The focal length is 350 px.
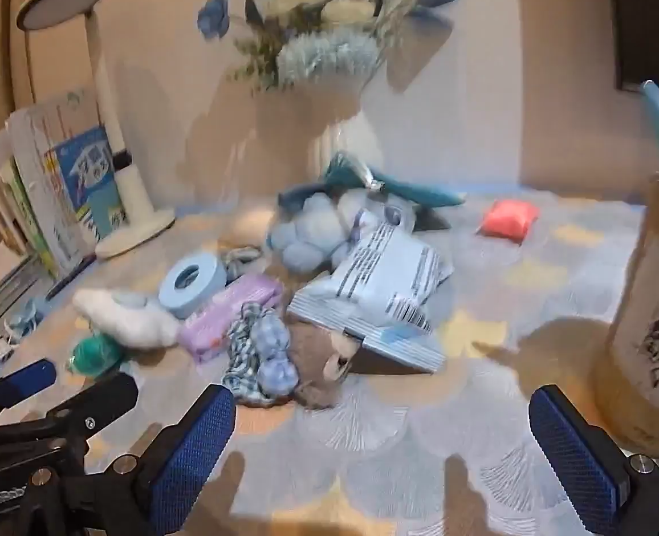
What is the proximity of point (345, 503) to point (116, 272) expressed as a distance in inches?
16.42

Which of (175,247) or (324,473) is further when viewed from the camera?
(175,247)

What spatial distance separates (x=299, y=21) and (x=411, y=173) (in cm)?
25.2

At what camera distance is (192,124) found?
0.501m

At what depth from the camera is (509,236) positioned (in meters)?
0.289

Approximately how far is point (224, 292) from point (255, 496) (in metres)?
0.163

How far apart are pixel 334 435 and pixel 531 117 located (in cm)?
43.8

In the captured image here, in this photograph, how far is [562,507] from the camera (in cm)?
10.3

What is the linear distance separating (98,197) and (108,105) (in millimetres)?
162

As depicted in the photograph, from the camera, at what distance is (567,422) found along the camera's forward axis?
7.0 centimetres

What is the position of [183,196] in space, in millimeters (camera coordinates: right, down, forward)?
(-260, -126, 574)

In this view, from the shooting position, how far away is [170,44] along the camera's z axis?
1.415 feet

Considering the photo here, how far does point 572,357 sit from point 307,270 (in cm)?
20.6

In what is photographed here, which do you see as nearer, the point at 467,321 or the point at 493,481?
the point at 493,481

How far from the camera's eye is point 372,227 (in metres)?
0.264

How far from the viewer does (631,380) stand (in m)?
0.110

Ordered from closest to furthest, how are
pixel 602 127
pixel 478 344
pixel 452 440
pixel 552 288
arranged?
1. pixel 452 440
2. pixel 478 344
3. pixel 552 288
4. pixel 602 127

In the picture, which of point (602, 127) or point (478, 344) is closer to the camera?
point (478, 344)

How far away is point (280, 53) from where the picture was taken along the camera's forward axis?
0.325 meters

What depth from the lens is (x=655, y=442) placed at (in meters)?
0.098

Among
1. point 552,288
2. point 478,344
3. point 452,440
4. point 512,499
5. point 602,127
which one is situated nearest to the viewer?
point 512,499

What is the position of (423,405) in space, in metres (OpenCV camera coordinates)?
(0.050, 0.075, 0.176)

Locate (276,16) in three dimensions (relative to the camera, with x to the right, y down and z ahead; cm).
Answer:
(-6.7, -27.2, 30.9)
